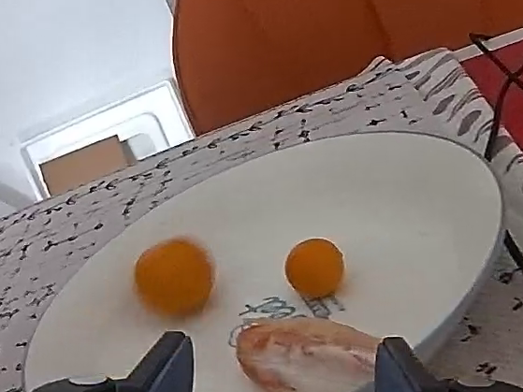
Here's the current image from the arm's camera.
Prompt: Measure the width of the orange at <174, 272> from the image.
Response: It's about 3.5 cm across.

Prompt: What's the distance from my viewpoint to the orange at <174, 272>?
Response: Roughly 30.5 cm.

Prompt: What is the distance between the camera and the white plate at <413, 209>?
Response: Close to 30.0 cm.

